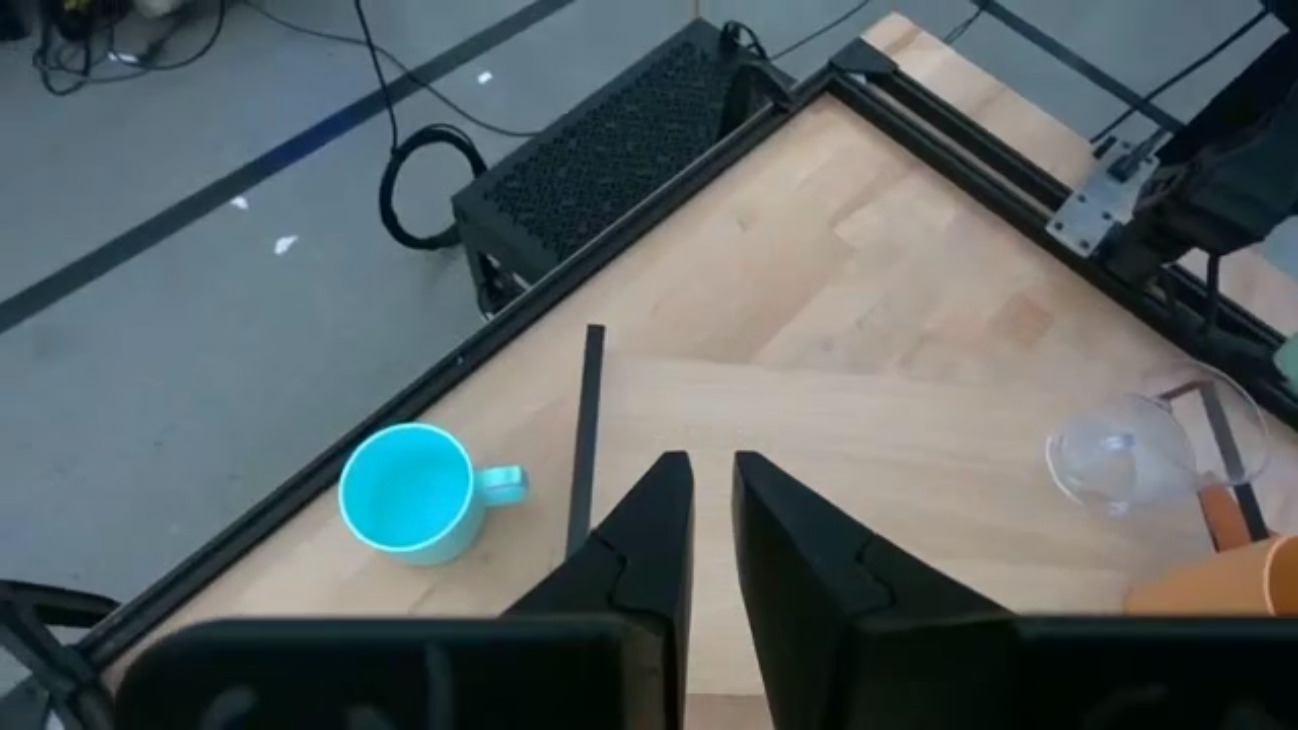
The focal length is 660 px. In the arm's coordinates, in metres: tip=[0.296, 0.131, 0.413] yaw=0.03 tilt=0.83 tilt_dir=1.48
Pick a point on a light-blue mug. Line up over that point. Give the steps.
Light-blue mug: pixel (416, 497)
Where the gripper would land: (592, 655)
Offset right in the picture ≈ -0.137 m
Offset up in the picture ≈ 0.105 m
Picture right, in the arm's axes = (cos(yaw), sin(yaw)) = (cos(0.03), sin(0.03)) = (1.000, 0.030)
Picture up, in the arm's axes = (-sin(yaw), cos(yaw)) = (-0.030, 1.000)
Move = offset right · picture right + offset up · picture up = -0.137 · (1.000, 0.030) + 0.105 · (-0.030, 1.000) = (-0.140, 0.101) m
New position = tip + move = (0.296, 0.131) + (-0.140, 0.101) = (0.156, 0.232) m
Distance to move = √((-0.140)² + 0.101²) = 0.173 m
Lined up before moving (within 0.02 m)? 0.173 ≥ 0.02, so no
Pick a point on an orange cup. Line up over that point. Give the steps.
Orange cup: pixel (1242, 585)
Where the gripper would land: (592, 655)
Offset right in the picture ≈ 0.297 m
Offset up in the picture ≈ 0.017 m
Picture right, in the arm's axes = (cos(yaw), sin(yaw)) = (cos(0.03), sin(0.03)) = (1.000, 0.030)
Picture up, in the arm's axes = (-sin(yaw), cos(yaw)) = (-0.030, 1.000)
Move = offset right · picture right + offset up · picture up = 0.297 · (1.000, 0.030) + 0.017 · (-0.030, 1.000) = (0.296, 0.026) m
New position = tip + move = (0.296, 0.131) + (0.296, 0.026) = (0.592, 0.157) m
Distance to move = √(0.296² + 0.026²) = 0.297 m
Lined up before moving (within 0.02 m)? 0.297 ≥ 0.02, so no
